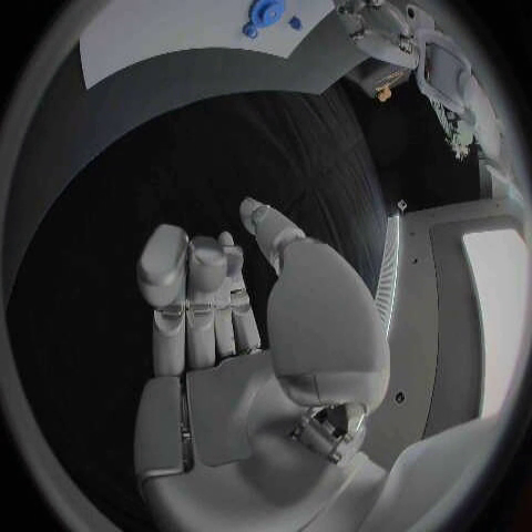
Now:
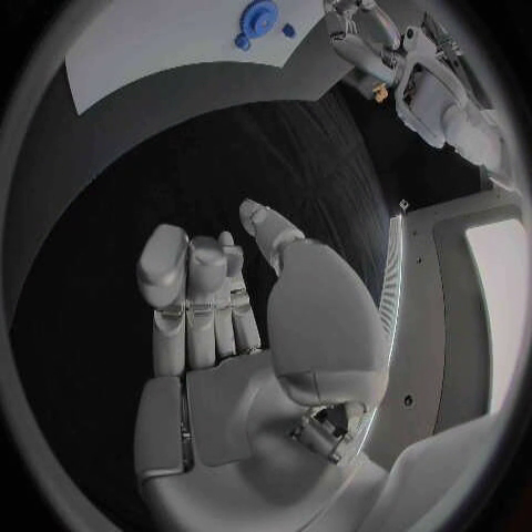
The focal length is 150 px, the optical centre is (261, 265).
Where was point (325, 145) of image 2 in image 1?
[326, 140]
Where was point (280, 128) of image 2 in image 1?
[282, 119]
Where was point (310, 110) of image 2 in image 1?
[312, 103]
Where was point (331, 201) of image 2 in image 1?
[330, 195]
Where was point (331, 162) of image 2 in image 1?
[332, 157]
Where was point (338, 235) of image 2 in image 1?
[336, 230]
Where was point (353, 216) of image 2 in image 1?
[351, 212]
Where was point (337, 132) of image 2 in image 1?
[339, 128]
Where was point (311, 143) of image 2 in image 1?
[313, 137]
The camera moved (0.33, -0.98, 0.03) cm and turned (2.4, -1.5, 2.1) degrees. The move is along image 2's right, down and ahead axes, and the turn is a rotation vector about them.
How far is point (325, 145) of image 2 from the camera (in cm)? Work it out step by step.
In image 1: (326, 140)
Lens distortion: too large to triangulate
Estimated depth ≈ 105.6 cm
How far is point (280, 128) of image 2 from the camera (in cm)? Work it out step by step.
In image 1: (282, 119)
Lens distortion: small
With the camera's turn undone = (282, 119) rotated by (-2.4, 1.5, -2.1) degrees = (280, 130)
Disparity in y = 130 - 128 = 2 px, too small to triangulate
Estimated depth ≈ 78.7 cm
